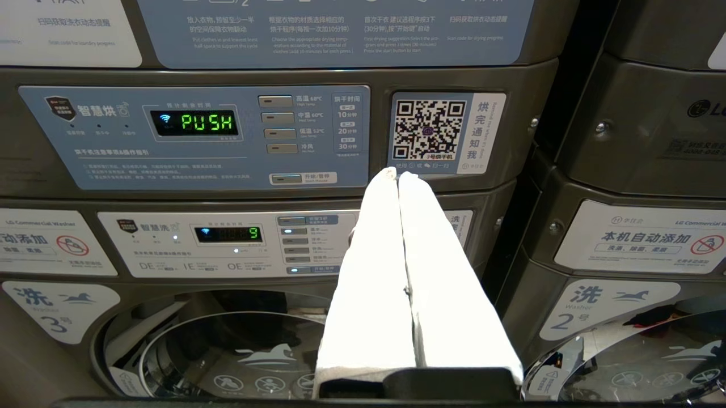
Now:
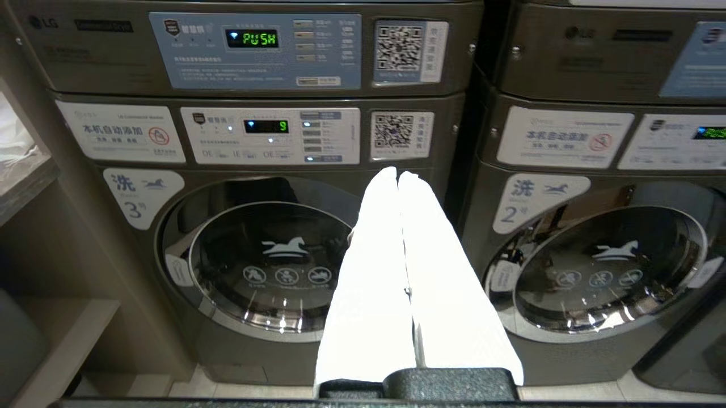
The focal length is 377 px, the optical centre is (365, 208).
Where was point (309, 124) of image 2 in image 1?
[291, 230]
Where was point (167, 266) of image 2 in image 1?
[113, 378]
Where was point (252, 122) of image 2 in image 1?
[207, 230]
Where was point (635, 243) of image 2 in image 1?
[718, 343]
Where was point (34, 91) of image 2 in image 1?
out of view
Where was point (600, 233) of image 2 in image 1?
[679, 335]
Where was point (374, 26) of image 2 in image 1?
[389, 102]
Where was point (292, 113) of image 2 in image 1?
[265, 217]
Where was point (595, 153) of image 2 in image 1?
[696, 256]
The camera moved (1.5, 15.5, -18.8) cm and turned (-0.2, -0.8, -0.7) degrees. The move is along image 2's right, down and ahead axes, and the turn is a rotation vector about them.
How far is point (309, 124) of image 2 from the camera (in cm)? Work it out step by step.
Match in image 1: (291, 230)
Lens distortion: small
Corrected for the turn = (291, 230) rotated by (0.2, 0.8, 0.7) degrees = (296, 228)
Disparity in y = 228 − 124 = 104 px
Pixels from centre = 228 − 208 = 20 px
Depth = (focal length × move down − pixels from centre × move ahead) / disparity = (377 × 15.5 − 20 × (-18.8)) / 104 = (5843.5 − (-376)) / 104 = 6219.5 / 104 = 59.8 cm
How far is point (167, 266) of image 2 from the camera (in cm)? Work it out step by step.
Match in image 1: (113, 378)
Lens distortion: small
Corrected for the turn = (113, 378) rotated by (0.2, 0.8, 0.7) degrees = (119, 372)
Disparity in y = 372 − 266 = 106 px
Pixels from centre = 372 − 208 = 164 px
Depth = (focal length × move down − pixels from centre × move ahead) / disparity = (377 × 15.5 − 164 × (-18.8)) / 106 = (5843.5 − (-3083.2)) / 106 = 8926.7 / 106 = 84.2 cm
